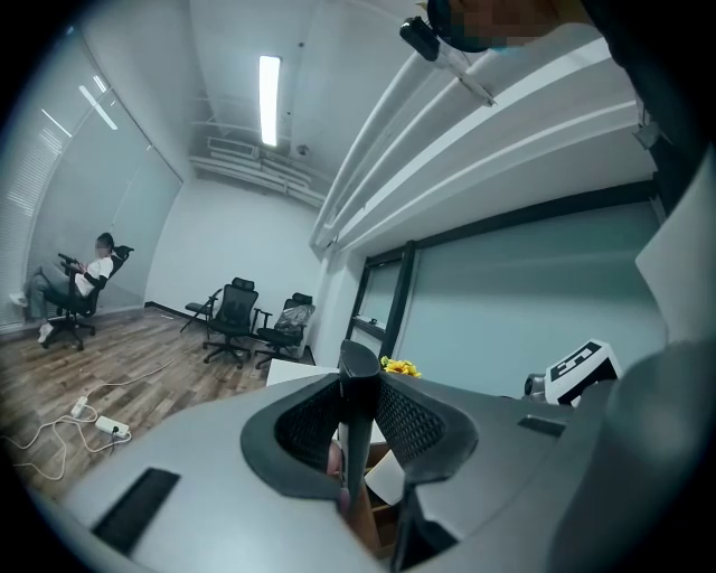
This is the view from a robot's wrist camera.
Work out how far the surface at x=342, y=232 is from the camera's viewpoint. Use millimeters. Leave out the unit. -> 2492
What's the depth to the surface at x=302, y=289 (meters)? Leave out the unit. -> 3.095
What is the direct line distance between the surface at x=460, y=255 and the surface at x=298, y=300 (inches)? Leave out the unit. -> 93.0
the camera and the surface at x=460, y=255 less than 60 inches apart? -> Yes
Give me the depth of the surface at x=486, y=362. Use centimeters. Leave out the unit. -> 73.2
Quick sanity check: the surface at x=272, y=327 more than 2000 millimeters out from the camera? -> Yes
